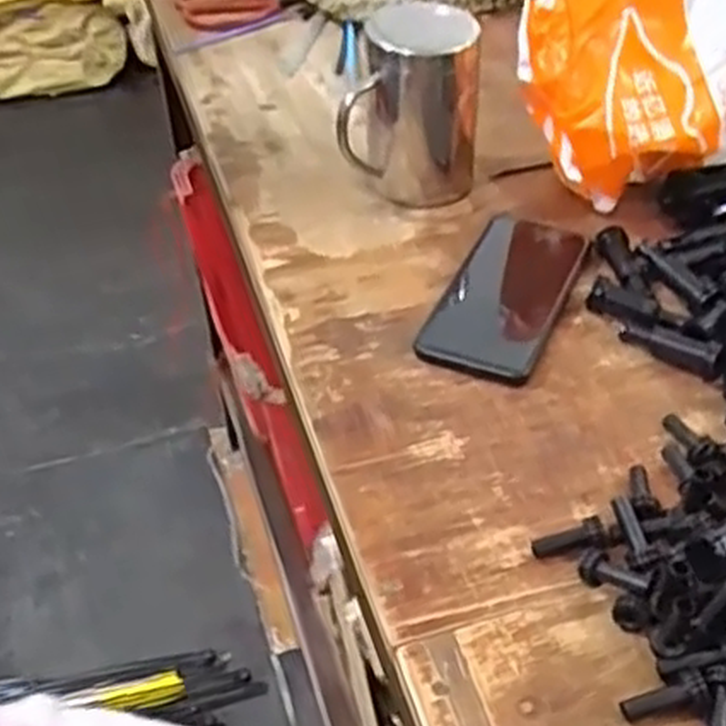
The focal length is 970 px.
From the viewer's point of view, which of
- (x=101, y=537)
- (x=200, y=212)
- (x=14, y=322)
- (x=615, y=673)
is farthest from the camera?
(x=14, y=322)

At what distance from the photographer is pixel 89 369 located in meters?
1.691

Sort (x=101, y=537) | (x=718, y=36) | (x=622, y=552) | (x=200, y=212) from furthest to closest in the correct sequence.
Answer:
1. (x=101, y=537)
2. (x=200, y=212)
3. (x=718, y=36)
4. (x=622, y=552)

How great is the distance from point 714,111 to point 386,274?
24.1 centimetres

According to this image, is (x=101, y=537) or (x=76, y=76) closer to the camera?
(x=101, y=537)

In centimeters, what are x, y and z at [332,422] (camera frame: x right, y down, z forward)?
(-1.6, 3.5, 55.4)

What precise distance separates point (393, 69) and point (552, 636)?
39.4 cm

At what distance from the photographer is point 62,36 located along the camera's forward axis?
7.186 feet

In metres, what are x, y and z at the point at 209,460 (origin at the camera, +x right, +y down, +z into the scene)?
(-0.221, 0.146, 1.458)

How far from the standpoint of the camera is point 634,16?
62.9 cm

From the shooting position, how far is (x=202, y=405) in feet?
5.093

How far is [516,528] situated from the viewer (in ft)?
1.639

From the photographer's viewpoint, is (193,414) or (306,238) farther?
(193,414)

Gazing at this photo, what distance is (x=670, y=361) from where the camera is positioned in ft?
1.903

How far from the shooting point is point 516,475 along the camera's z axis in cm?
52.4

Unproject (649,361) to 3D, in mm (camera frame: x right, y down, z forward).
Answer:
(179, -1, 586)

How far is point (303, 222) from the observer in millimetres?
714

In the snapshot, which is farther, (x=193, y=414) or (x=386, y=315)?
(x=193, y=414)

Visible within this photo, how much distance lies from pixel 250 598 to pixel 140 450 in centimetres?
30.6

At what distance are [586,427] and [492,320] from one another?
254 millimetres

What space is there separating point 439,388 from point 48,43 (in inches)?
74.99

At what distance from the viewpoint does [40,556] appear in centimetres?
142.5

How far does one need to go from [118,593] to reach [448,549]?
98.9 centimetres
